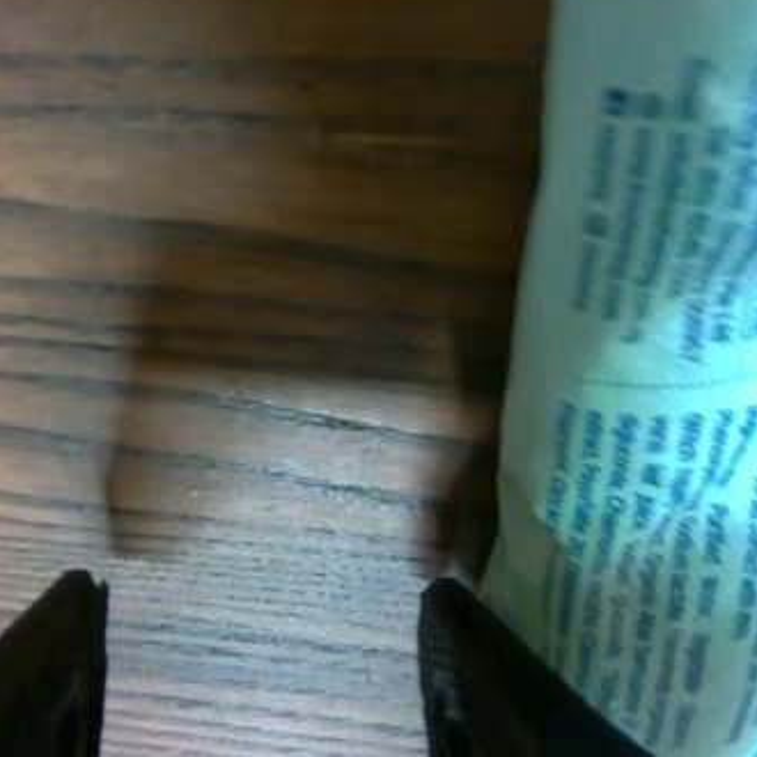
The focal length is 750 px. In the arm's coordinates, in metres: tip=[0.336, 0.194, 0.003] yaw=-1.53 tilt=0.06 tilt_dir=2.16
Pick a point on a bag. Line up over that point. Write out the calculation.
Bag: pixel (755, 570)
Spot straight below the gripper: (285, 561)
Offset right in the picture ≈ 0.044 m
Offset up in the picture ≈ 0.025 m
Picture right, in the arm's axes = (cos(yaw), sin(yaw)) = (cos(-1.53), sin(-1.53)) = (0.041, -0.999)
Picture up, in the arm's axes = (-sin(yaw), cos(yaw)) = (0.999, 0.041)
Move = offset right × picture right + offset up × picture up = 0.044 × (0.041, -0.999) + 0.025 × (0.999, 0.041) = (0.027, -0.043) m
New position = tip + move = (0.336, 0.194) + (0.027, -0.043) = (0.363, 0.151) m
Distance to move = √(0.027² + (-0.043)²) = 0.051 m
Already lined up (within 0.02 m)? 0.051 ≥ 0.02, so no
